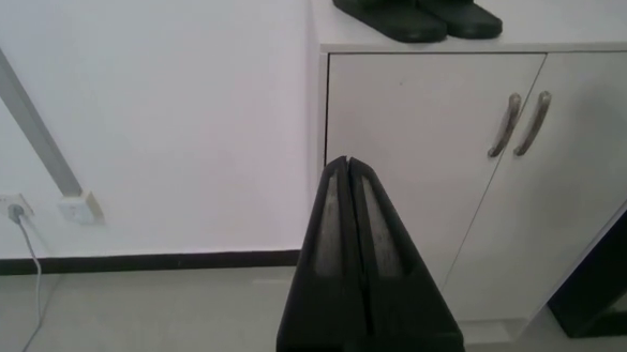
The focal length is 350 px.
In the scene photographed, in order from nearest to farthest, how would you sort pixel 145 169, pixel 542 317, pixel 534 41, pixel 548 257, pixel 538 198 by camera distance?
pixel 534 41 < pixel 538 198 < pixel 548 257 < pixel 145 169 < pixel 542 317

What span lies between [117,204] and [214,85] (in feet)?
1.449

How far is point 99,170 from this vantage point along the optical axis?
832 millimetres

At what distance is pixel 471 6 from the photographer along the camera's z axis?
17.88 inches

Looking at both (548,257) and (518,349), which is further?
(518,349)

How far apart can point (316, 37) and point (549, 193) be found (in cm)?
44.4

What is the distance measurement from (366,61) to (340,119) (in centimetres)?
7.7

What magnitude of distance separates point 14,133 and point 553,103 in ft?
3.312

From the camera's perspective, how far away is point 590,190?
559 millimetres

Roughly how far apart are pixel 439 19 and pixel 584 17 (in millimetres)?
204

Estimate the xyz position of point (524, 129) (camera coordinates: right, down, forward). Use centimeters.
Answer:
(28.7, -6.3, 47.2)

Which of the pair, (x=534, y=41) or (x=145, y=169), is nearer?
(x=534, y=41)

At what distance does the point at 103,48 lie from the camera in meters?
0.664

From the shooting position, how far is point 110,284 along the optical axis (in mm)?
1027

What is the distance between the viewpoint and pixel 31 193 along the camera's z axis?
2.828ft

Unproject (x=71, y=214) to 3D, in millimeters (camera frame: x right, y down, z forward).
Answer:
(-612, 98, 876)

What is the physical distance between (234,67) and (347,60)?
37.8 centimetres

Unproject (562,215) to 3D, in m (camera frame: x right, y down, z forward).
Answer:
(0.429, 0.069, 0.592)

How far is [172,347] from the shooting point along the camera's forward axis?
3.011 feet

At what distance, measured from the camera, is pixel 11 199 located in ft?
2.848

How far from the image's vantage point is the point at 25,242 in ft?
3.183

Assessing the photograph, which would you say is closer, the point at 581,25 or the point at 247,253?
the point at 581,25

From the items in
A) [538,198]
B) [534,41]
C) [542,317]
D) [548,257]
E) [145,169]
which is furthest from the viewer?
[542,317]
